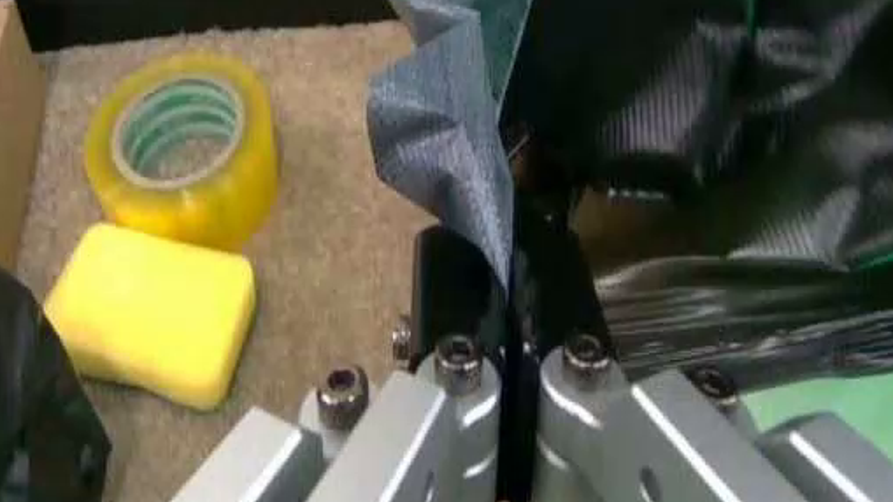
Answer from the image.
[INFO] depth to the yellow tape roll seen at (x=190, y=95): 41.9 cm
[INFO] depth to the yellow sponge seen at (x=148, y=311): 32.9 cm
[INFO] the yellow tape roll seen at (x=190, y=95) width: 12.6 cm
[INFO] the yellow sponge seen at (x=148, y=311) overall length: 11.5 cm
